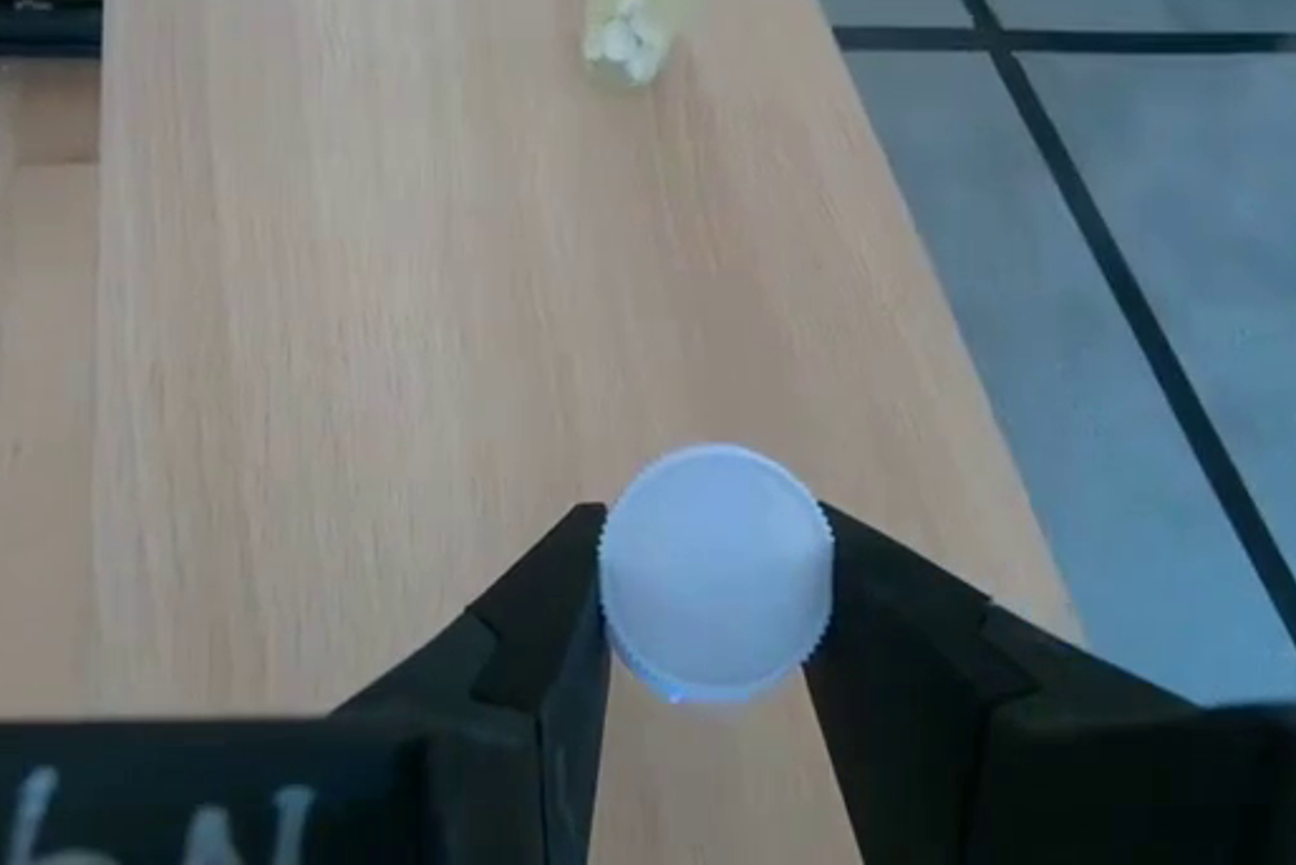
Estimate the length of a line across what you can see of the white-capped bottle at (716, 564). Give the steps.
Actual span ≈ 2.8 cm
Endpoints: (716, 445), (716, 702)
Span in the image = 702 - 445 = 257 px
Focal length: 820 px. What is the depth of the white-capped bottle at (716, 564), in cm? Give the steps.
Depth = focal length * actual span / span in the image = 820 * 2.8 / 257 = 8.9 cm
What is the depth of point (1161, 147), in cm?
181.9
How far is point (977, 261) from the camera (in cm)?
155.5
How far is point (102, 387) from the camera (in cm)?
15.9
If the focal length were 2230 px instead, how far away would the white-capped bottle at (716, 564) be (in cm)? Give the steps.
Depth = focal length * actual span / span in the image = 2230 * 2.8 / 257 = 24.3 cm
